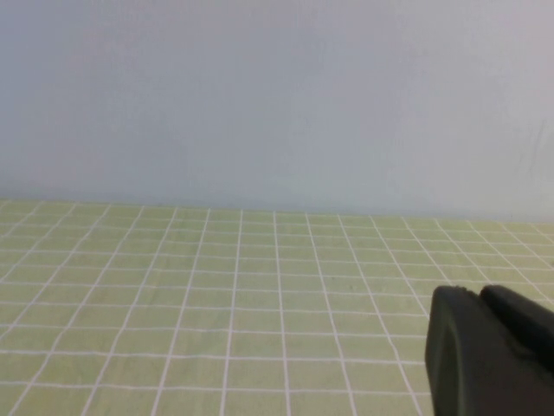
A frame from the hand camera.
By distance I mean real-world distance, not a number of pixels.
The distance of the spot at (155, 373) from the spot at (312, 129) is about 47 cm.
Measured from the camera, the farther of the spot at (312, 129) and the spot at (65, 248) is the spot at (312, 129).
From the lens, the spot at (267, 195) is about 85 cm away.
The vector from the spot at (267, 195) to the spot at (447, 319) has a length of 75 cm.
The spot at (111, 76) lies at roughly 77 cm from the camera.
